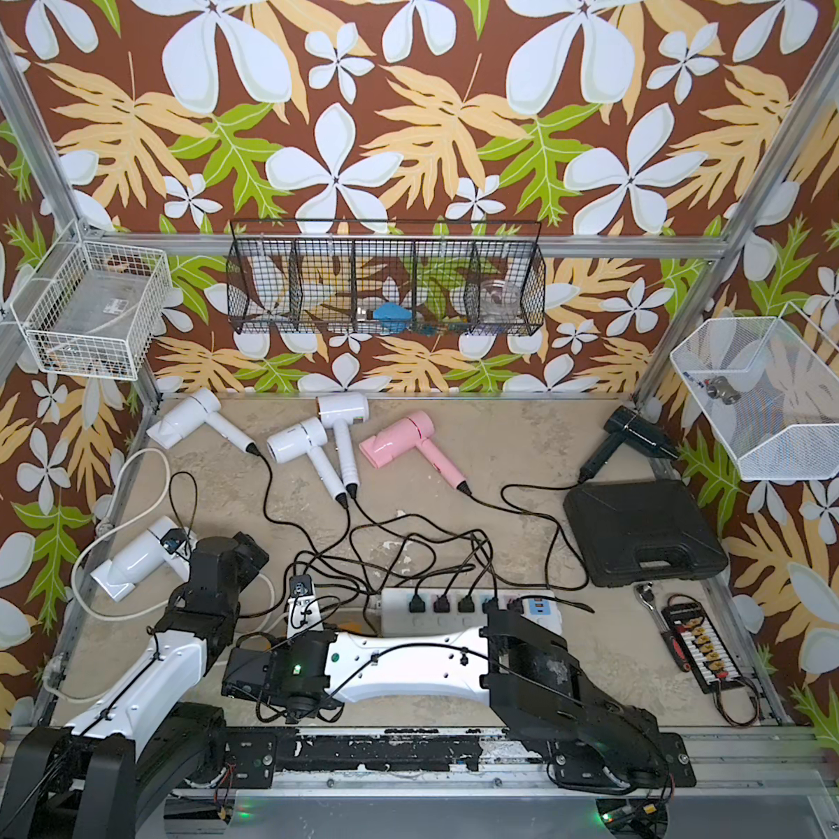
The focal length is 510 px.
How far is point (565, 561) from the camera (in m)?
0.967
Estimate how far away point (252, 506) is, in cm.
104.5
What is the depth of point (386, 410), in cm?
120.5
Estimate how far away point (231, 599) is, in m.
0.724
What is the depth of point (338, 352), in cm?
118.6
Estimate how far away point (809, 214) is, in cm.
79.8
